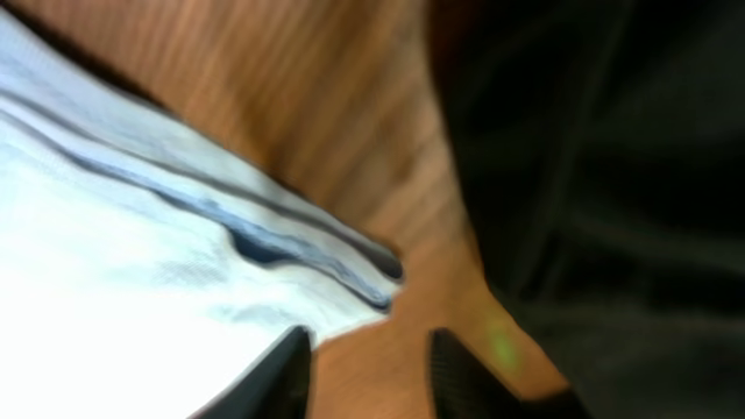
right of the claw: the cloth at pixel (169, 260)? no
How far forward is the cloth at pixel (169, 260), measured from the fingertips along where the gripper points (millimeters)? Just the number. 33
